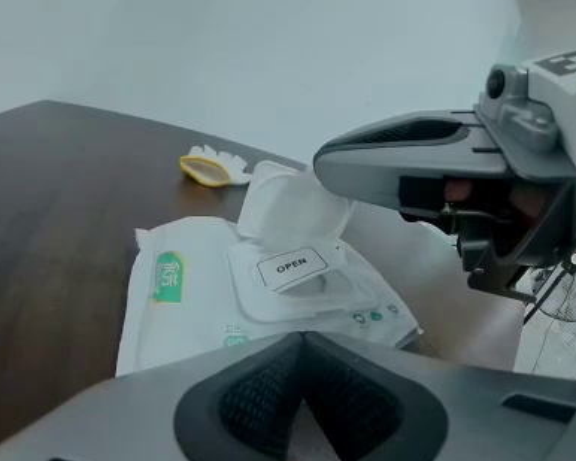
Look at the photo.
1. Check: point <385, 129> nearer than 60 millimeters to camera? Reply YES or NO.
NO
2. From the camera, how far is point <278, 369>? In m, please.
approx. 0.086 meters
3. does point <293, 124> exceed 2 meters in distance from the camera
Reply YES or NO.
NO
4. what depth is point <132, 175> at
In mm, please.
approx. 261 millimeters
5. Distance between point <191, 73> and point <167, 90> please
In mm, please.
approx. 82 millimeters
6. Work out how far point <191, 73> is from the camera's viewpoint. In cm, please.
approx. 54.3 centimeters
